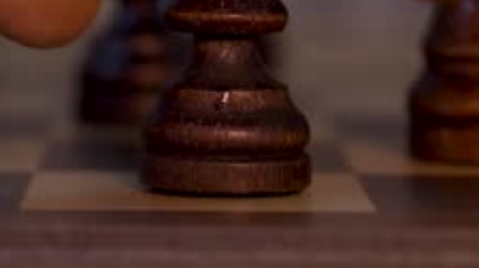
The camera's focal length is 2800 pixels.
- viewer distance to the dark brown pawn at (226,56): 41 centimetres.
